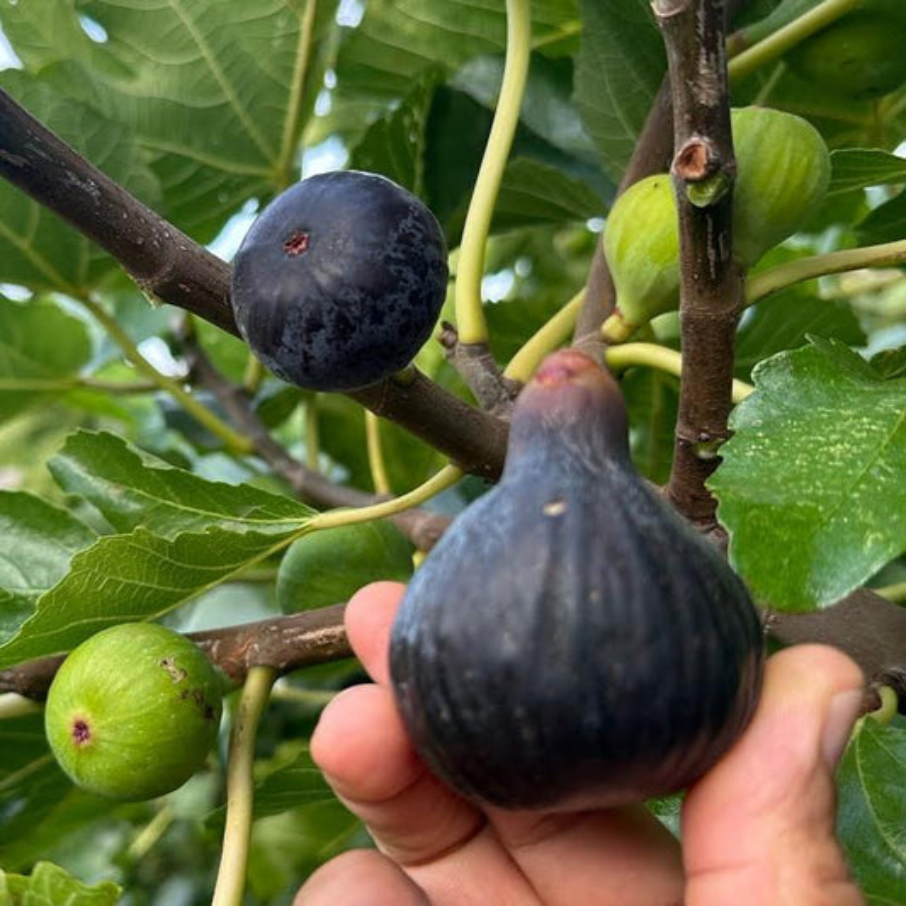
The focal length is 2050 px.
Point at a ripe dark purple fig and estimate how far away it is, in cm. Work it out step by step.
Position in the image: (575, 622)
Edges: (571, 351), (575, 806)
Size in the image = sqrt((575 - 571)^2 + (806 - 351)^2) = 455 px
True size ≈ 7.3 cm
Depth = focal length * true size / size in the image = 2050 * 7.3 / 455 = 32.9 cm
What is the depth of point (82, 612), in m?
0.433
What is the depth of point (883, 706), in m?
0.430
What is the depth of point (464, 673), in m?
0.325
